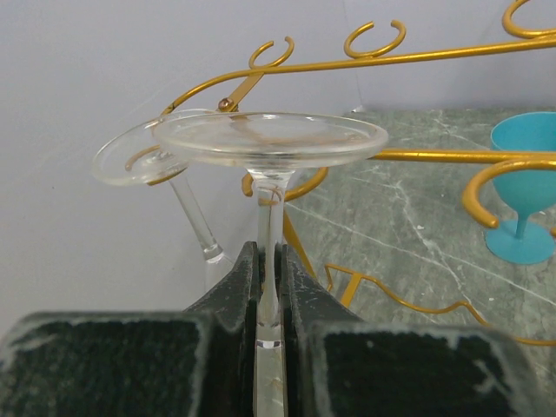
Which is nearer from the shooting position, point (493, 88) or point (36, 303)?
point (36, 303)

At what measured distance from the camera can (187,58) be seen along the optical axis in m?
0.422

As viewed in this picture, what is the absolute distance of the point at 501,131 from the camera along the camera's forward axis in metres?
0.370

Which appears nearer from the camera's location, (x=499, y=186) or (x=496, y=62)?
(x=499, y=186)

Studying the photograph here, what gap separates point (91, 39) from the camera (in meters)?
0.325

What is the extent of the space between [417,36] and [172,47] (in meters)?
0.519

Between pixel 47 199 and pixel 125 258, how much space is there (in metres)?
0.111

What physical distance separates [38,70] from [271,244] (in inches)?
11.81

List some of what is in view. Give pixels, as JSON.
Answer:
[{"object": "clear wine glass", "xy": [287, 139]}]

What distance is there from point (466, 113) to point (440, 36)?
0.158 metres

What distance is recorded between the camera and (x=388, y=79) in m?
0.776

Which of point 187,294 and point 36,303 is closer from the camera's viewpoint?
point 36,303

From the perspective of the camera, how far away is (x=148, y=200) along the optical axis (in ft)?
1.347

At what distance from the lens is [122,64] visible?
1.162 feet

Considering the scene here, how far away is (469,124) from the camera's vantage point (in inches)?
25.59

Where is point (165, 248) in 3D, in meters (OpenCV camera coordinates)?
(-0.145, 0.050, 0.443)

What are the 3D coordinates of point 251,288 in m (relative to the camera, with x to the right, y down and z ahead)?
(-0.007, 0.021, 0.093)

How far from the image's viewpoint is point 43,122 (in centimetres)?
30.3
